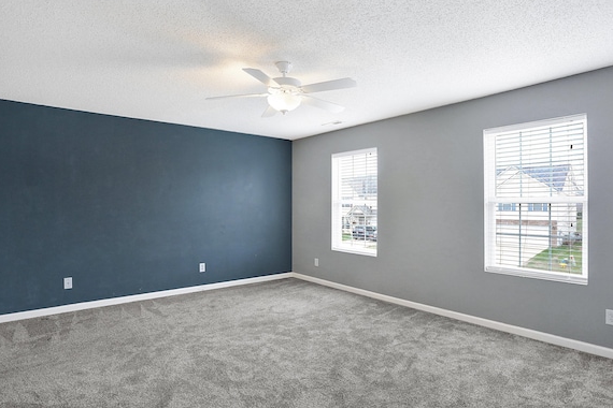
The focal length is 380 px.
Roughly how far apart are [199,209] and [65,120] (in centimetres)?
199

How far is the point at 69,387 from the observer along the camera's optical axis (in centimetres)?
258

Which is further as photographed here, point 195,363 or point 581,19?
point 195,363

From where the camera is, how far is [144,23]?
2.38 meters

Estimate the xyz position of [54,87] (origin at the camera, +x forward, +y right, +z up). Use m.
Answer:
(3.69, -2.47, 1.14)

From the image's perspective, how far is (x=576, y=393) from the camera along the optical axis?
2.53 metres

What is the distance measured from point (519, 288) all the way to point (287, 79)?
2965 mm

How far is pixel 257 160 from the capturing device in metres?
6.15

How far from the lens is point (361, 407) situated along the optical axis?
92.5 inches

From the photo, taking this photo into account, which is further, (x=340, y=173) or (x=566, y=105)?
(x=340, y=173)

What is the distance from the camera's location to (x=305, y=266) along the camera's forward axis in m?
6.32

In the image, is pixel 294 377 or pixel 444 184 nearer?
pixel 294 377

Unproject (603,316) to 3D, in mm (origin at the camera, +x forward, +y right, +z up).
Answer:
(3153, 2484, -940)

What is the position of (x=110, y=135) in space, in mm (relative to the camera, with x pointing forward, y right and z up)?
(4802, -2503, 869)

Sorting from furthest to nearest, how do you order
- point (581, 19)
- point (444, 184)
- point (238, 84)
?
point (444, 184), point (238, 84), point (581, 19)

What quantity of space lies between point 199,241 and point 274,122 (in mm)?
2035

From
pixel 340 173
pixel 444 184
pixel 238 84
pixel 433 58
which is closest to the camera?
pixel 433 58

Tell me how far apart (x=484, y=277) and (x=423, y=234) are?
860 millimetres

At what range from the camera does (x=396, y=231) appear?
4.89 metres

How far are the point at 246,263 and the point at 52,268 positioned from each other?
2599mm

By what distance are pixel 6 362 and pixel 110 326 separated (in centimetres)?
95

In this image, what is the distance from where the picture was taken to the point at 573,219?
3.41 metres

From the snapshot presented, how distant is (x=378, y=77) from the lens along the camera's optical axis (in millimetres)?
3390
